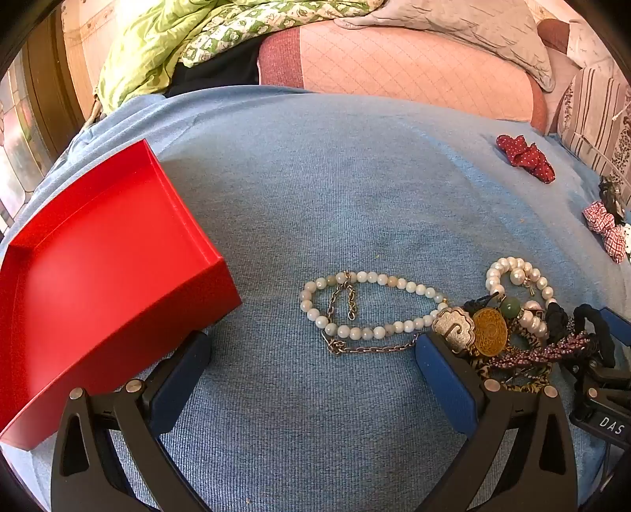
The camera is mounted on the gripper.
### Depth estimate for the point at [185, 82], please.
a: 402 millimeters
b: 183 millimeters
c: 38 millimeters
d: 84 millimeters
a: 402 millimeters

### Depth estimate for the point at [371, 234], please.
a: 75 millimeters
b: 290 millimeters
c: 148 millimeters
c: 148 millimeters

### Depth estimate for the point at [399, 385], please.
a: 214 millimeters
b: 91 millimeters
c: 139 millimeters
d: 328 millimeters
b: 91 millimeters

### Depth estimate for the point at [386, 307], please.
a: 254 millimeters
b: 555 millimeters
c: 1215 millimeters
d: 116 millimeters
d: 116 millimeters

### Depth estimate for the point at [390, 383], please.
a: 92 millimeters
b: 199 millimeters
a: 92 millimeters

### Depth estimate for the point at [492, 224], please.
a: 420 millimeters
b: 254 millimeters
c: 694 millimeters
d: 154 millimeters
d: 154 millimeters

